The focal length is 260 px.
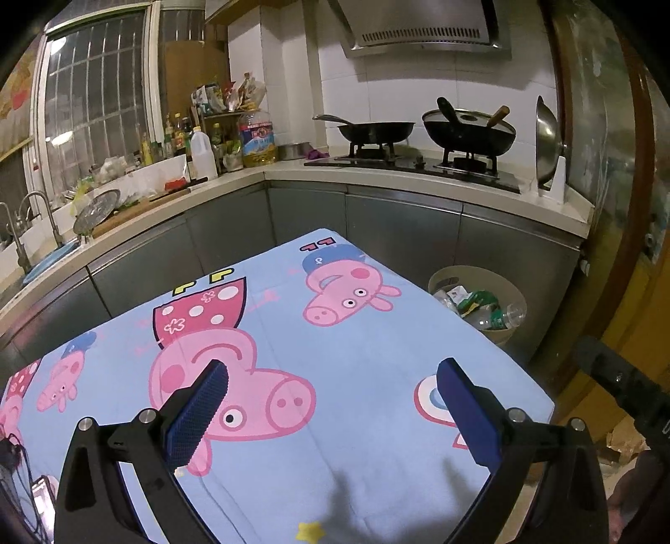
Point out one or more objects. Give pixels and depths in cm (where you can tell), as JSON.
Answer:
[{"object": "faucet", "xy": [57, 237]}, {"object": "round strainer lid", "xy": [96, 209]}, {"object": "oil bottle", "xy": [257, 140], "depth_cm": 102.1}, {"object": "white jug", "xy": [202, 152], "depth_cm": 88.7}, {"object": "frying pan", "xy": [377, 130], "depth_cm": 77.6}, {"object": "lidded wok", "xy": [468, 132], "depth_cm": 54.6}]

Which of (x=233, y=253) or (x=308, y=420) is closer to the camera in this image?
(x=308, y=420)

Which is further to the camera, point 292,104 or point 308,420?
point 292,104

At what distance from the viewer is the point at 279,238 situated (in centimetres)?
109.4

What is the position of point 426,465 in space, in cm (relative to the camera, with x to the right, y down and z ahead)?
(9.9, 18.4, 20.6)

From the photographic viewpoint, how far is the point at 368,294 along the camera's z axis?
0.42 m

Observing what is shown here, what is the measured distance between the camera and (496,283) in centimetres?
48.8

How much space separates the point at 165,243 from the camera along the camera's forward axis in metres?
0.70

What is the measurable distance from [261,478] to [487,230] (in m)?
0.70

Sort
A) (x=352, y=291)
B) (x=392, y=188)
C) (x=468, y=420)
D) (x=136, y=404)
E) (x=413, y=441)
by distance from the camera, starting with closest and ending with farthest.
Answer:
1. (x=468, y=420)
2. (x=413, y=441)
3. (x=136, y=404)
4. (x=352, y=291)
5. (x=392, y=188)

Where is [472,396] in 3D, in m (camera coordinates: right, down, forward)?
(0.051, 0.040, 0.077)

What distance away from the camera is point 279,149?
1.17m

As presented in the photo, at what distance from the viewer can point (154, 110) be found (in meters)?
0.87

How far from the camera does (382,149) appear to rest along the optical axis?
0.93 m

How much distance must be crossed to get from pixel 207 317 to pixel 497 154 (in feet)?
2.97

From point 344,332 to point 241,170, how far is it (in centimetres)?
101.6

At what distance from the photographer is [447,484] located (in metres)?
0.18

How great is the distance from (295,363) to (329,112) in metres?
1.34
